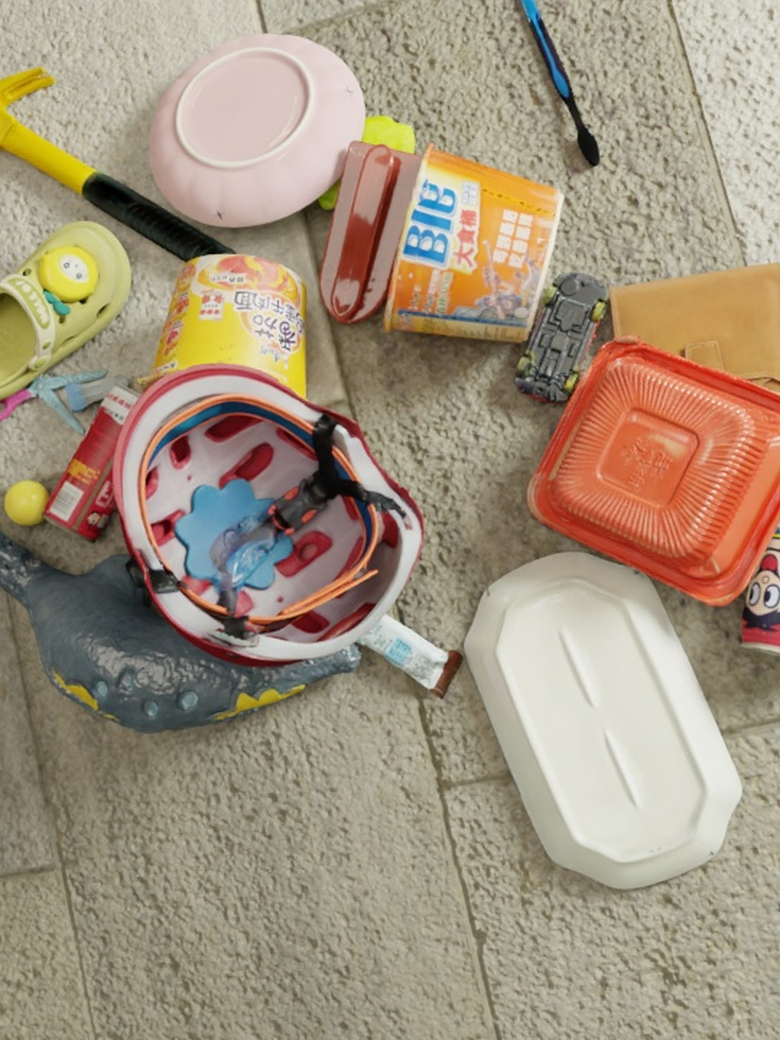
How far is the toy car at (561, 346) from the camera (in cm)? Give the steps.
Edges: (586, 273), (538, 400)
Physical size across the view: about 10.9 cm
Apparent size = sqrt((586 - 538)^2 + (400 - 273)^2) = 136 px
Focal length: about 1330 px
Distance = focal length * physical size / apparent size = 1330 * 10.9 / 136 = 106.6 cm
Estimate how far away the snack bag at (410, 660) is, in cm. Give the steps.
Edges: (375, 625), (453, 679)
Physical size across the view: about 7.6 cm
Apparent size = sqrt((453 - 375)^2 + (679 - 625)^2) = 95 px
Distance = focal length * physical size / apparent size = 1330 * 7.6 / 95 = 106.4 cm
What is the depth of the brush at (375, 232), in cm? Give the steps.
Edges: (387, 146), (342, 323)
Physical size across the view: about 14.9 cm
Apparent size = sqrt((387 - 342)^2 + (323 - 146)^2) = 183 px
Distance = focal length * physical size / apparent size = 1330 * 14.9 / 183 = 108.3 cm
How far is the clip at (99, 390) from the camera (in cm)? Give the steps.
Edges: (66, 400), (128, 383)
Physical size across the view: about 5.6 cm
Apparent size = sqrt((128 - 66)^2 + (400 - 383)^2) = 64 px
Distance = focal length * physical size / apparent size = 1330 * 5.6 / 64 = 116.4 cm
